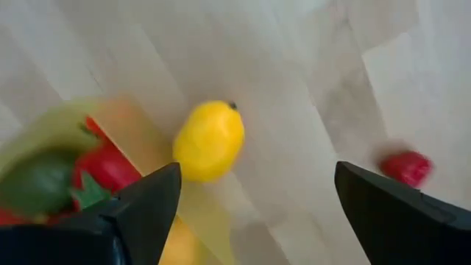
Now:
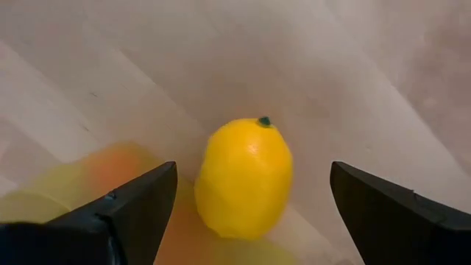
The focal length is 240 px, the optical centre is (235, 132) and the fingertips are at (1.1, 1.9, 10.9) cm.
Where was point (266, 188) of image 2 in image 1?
[224, 148]
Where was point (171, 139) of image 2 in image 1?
[159, 99]
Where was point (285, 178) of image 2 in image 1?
[237, 145]
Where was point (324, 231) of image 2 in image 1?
[252, 195]
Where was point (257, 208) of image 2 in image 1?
[217, 155]
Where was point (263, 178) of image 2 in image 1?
[225, 141]
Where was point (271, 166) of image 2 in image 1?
[232, 135]
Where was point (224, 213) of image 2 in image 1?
[194, 155]
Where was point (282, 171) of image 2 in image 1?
[238, 140]
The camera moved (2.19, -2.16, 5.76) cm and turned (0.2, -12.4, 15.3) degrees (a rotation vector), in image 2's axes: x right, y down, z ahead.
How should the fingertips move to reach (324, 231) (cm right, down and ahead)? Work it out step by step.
Same point in image 1: (252, 195)
Lens distortion: small
With the camera's turn undone = (252, 195) rotated by (-0.2, 12.4, -15.3) degrees = (323, 185)
Parallax in y = 185 - 231 = -46 px
Pixels from centre = 185 - 132 = 53 px
Depth = (focal length * move down - pixels from centre * move ahead) / parallax = (240 * (-2.16) - 53 * 5.76) / (-46) = (-518.4 - 305.28) / (-46) = -823.68 / (-46) = 17.9 cm
Right of the camera ≈ 6.8 cm
Down from the camera ≈ 7.4 cm
Offset = (right, down, depth) - fingertips = (6.8, 7.4, 17.9) - (1.1, 1.9, 10.9) = (5.7, 5.5, 7.0) cm
Would the fingertips close on that exact spot? no
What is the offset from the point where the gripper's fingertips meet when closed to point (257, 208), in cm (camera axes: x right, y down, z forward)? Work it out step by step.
Same point in image 1: (217, 155)
Lens distortion: small
With the camera's turn undone = (217, 155) rotated by (-0.2, 12.4, -15.3) degrees = (276, 153)
Parallax in y = 153 - 208 = -55 px
Pixels from centre = 153 - 132 = 21 px
Depth = (focal length * move down - pixels from centre * move ahead) / parallax = (240 * (-2.16) - 21 * 5.76) / (-55) = (-518.4 - 120.96) / (-55) = -639.36 / (-55) = 11.6 cm
Right of the camera = (x - centre x) * depth / focal length = (257 - 235) * 11.6 / 240 = 1.1 cm
Down from the camera = (y - centre y) * depth / focal length = (208 - 132) * 11.6 / 240 = 3.7 cm
Offset = (right, down, depth) - fingertips = (1.1, 3.7, 11.6) - (1.1, 1.9, 10.9) = (0.0, 1.8, 0.7) cm
Would the fingertips close on that exact spot? no
